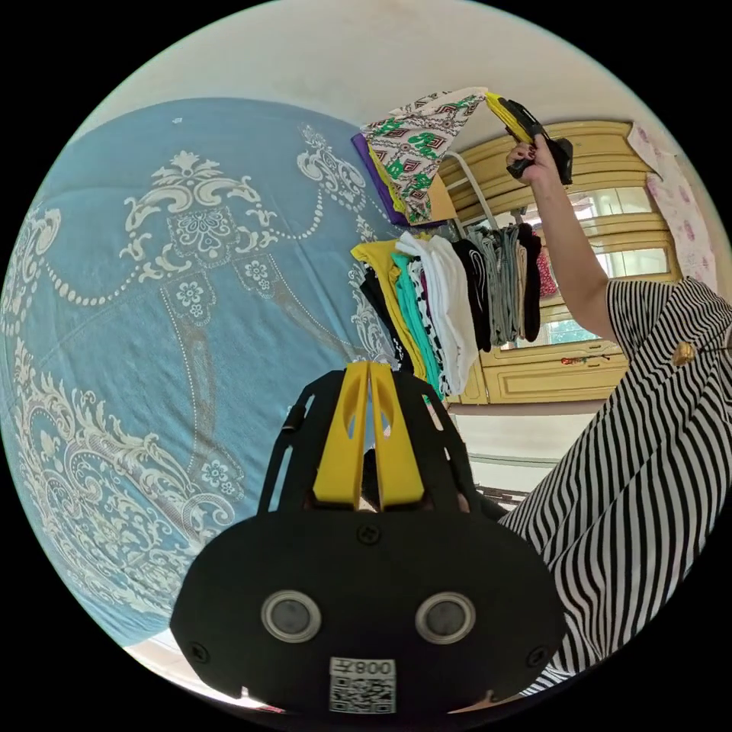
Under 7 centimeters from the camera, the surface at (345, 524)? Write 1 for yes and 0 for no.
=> 1
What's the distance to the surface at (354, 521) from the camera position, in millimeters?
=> 50 millimeters from the camera.
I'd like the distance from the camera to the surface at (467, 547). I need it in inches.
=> Close to 1.7 inches.
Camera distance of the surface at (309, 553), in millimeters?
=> Its depth is about 41 millimeters.
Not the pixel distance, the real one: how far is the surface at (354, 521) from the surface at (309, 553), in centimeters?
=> It comes to 1.5 centimeters.
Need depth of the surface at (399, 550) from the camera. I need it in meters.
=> About 0.043 meters from the camera.
